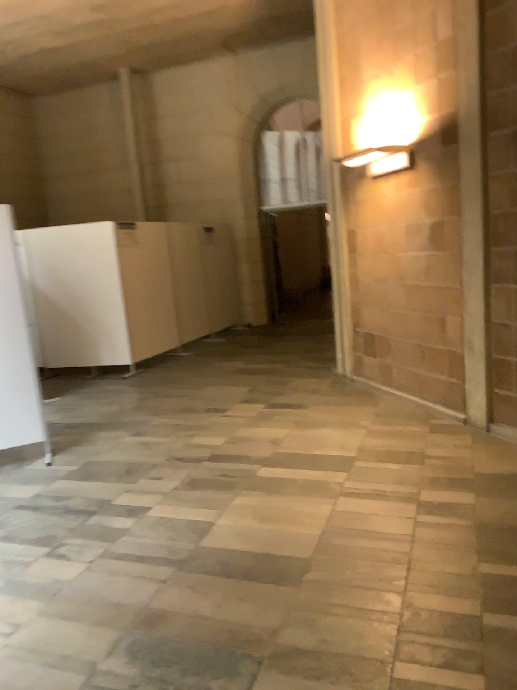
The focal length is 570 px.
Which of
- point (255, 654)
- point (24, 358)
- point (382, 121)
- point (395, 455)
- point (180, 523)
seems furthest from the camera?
point (382, 121)

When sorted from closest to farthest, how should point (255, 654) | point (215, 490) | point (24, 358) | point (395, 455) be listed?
point (255, 654), point (215, 490), point (395, 455), point (24, 358)

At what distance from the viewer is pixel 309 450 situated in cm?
412

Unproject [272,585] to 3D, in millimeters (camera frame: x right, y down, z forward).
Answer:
(55, 1076, 2549)

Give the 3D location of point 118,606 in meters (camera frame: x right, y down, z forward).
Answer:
(-0.61, 1.14, 2.47)

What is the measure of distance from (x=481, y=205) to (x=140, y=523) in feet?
9.89

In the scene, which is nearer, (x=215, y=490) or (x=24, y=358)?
(x=215, y=490)

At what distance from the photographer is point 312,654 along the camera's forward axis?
2.11 metres

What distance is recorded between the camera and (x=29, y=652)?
7.30ft

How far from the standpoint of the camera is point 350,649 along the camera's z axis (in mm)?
2117

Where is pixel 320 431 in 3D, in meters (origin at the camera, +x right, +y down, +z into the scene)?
(0.48, 0.69, 4.50)

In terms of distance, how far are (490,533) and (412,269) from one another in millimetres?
2447

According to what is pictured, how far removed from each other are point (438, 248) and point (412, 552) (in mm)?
2497

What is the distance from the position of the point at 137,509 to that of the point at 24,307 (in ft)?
6.35

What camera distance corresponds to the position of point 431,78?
423 cm

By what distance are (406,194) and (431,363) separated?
1394 millimetres

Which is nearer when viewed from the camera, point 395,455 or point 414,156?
point 395,455

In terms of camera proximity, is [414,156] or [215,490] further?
[414,156]

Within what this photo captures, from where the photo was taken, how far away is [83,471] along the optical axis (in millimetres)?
4023

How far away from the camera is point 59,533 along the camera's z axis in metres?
3.16

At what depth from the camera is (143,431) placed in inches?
188

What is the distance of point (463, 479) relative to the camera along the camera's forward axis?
11.4 feet

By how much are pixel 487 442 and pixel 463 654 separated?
2247 mm
